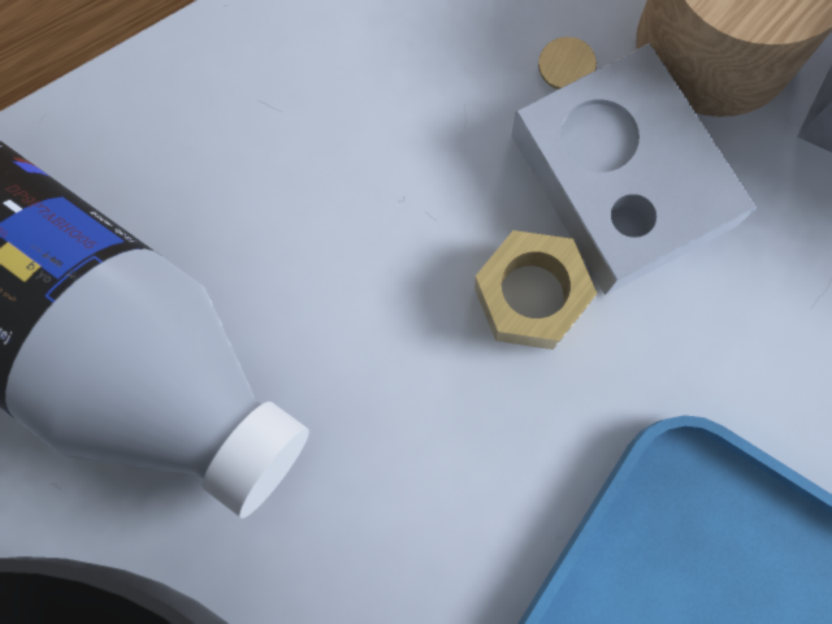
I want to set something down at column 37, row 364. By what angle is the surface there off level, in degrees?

21°

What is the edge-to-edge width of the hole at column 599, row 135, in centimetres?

2.4 cm

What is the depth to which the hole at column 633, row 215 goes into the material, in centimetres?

1.3 cm

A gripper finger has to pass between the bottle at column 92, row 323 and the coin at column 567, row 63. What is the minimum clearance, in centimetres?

13.3 cm

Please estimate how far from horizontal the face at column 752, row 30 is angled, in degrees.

0°

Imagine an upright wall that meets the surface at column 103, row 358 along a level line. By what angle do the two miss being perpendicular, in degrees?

28°

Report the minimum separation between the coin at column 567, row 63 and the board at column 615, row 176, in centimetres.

0.4 cm

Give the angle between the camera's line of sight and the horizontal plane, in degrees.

78°

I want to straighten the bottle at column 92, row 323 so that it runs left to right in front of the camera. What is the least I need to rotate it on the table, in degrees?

35°

